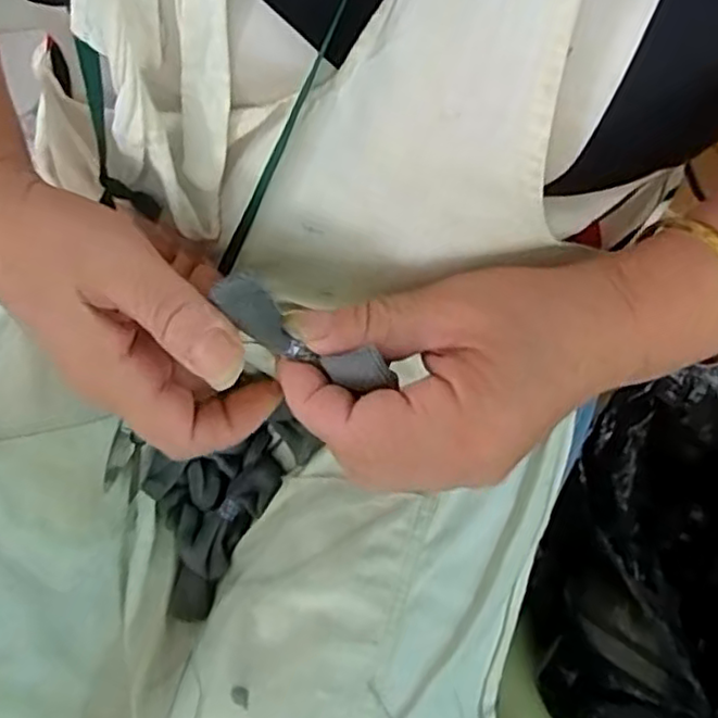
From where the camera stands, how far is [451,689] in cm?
34.1

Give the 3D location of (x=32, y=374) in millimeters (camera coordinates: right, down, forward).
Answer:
(-162, 8, 341)

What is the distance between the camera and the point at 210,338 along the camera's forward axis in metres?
0.24

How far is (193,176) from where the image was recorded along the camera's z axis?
264mm

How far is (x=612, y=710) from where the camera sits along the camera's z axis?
0.53 metres

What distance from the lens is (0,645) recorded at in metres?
0.32

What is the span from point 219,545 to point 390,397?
20.0 cm

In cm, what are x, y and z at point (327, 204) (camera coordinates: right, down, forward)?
(-1.2, -5.6, 25.7)

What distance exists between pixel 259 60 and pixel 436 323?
10.2cm

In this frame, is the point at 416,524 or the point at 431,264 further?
the point at 416,524

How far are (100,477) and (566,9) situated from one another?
303 mm

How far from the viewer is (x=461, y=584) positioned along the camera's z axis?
0.35m

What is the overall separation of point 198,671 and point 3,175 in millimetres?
243

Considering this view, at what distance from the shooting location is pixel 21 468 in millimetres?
326

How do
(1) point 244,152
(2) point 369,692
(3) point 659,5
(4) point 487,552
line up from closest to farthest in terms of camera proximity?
(3) point 659,5, (1) point 244,152, (2) point 369,692, (4) point 487,552

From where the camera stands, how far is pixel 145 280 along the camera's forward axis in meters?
0.24

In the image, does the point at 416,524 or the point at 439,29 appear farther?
the point at 416,524

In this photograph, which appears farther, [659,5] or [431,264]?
[431,264]

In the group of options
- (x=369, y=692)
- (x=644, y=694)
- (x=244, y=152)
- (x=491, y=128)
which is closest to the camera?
(x=491, y=128)

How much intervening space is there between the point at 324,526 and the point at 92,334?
0.17 meters

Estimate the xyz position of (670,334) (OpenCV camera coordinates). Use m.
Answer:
(0.109, -0.009, 0.262)

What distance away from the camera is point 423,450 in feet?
0.77

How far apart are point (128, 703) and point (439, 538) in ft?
0.63
